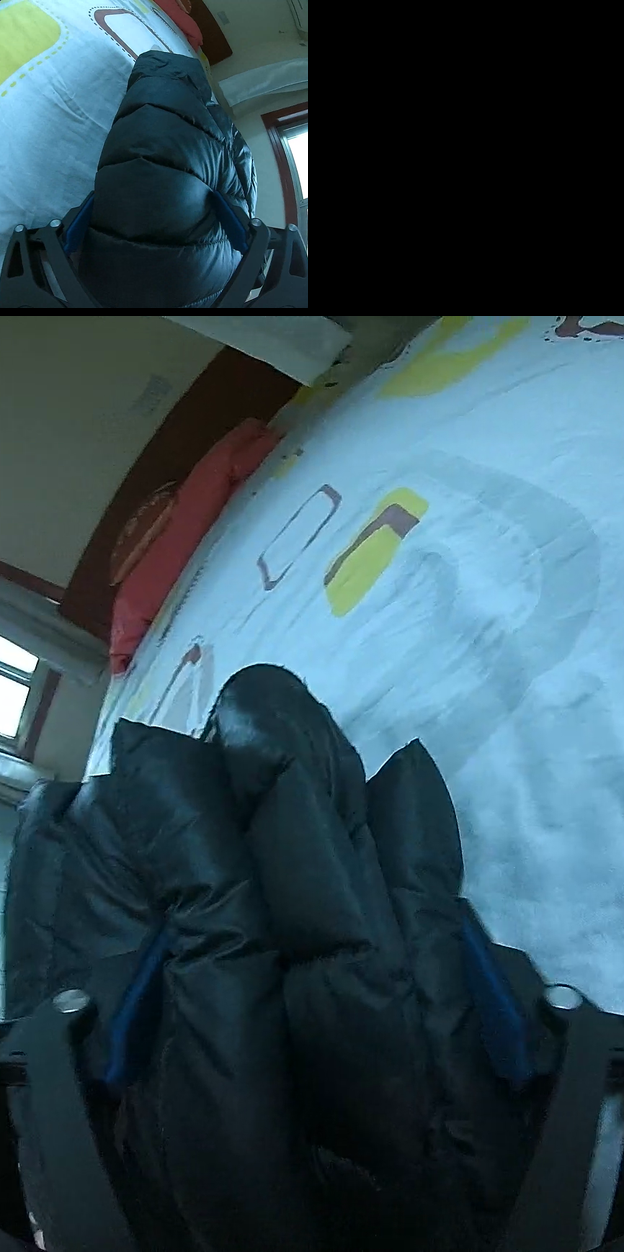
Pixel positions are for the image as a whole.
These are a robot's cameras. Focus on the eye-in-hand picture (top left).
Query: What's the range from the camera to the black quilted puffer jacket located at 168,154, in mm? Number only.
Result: 89
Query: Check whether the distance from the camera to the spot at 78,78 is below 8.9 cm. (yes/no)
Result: no
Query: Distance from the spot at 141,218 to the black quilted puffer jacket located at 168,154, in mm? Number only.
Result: 41
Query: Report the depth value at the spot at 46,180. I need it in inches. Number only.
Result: 3.4
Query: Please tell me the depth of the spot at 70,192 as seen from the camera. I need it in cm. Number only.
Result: 10.0
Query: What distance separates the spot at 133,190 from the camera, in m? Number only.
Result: 0.082
